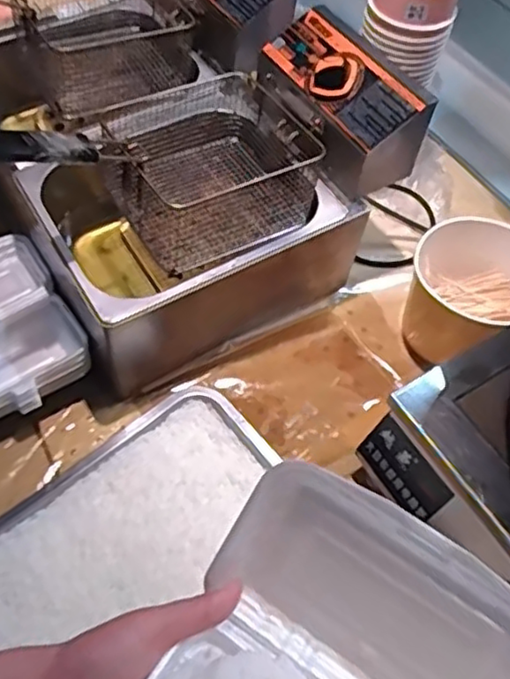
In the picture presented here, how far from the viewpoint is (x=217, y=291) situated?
73.0 cm

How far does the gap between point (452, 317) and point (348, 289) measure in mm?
148

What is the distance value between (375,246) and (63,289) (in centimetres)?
43.4

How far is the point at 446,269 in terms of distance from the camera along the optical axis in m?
0.856

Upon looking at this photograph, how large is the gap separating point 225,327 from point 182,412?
12.4 centimetres

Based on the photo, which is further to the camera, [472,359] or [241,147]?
[241,147]

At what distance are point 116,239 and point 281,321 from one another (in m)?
0.242

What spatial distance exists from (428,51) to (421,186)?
7.97 inches

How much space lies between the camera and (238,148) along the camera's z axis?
826mm

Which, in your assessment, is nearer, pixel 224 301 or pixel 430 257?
pixel 224 301

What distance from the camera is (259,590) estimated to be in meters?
0.425

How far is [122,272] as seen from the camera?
0.837m

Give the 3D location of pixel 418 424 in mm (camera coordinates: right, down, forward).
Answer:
(148, 76, 618)

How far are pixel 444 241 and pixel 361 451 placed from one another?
0.297m

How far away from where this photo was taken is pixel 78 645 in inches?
15.17

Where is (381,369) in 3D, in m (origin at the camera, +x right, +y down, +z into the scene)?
(0.159, 0.035, 0.849)

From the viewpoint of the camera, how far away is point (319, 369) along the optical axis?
2.760ft

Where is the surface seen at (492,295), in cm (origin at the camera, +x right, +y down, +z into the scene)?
(30.6, -5.9, 87.0)

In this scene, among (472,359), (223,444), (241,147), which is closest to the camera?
(472,359)

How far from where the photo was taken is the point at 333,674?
40.6cm

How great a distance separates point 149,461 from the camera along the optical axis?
723mm

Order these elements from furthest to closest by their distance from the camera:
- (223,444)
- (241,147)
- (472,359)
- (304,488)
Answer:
(241,147), (223,444), (472,359), (304,488)

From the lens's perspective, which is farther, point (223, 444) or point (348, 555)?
point (223, 444)
